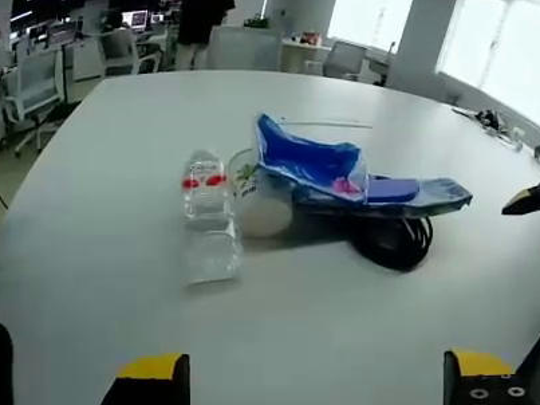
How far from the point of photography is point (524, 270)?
28.7 cm

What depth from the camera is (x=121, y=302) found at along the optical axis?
0.208 meters

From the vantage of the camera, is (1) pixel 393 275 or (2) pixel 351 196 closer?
(1) pixel 393 275

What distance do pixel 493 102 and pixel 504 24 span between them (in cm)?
84.4

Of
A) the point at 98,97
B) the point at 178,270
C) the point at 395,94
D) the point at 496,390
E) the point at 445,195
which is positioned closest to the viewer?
the point at 496,390

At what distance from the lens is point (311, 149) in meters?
0.297

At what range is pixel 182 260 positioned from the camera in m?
0.254

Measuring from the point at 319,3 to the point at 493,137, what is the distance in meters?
4.588

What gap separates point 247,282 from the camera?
24.3cm

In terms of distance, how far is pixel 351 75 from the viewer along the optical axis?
2845mm

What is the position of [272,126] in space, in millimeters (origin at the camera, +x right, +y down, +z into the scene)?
(1, -76, 279)

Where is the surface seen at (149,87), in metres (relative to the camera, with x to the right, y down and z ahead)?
(-0.375, -0.349, 0.755)

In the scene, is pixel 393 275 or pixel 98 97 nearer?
pixel 393 275

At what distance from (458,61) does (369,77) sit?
3.775ft

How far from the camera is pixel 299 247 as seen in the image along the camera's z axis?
28.6 cm

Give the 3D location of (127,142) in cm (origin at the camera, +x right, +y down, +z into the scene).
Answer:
(-25.1, -10.7, 44.4)

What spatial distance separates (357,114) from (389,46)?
3150 mm

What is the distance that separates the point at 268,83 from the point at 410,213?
745 millimetres

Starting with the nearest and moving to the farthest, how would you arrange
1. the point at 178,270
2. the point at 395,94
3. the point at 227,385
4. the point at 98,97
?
the point at 227,385
the point at 178,270
the point at 98,97
the point at 395,94

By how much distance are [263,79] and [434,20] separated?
2.661 metres

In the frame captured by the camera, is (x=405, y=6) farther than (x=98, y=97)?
Yes

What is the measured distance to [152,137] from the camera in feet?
1.524

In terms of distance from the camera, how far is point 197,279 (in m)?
0.238
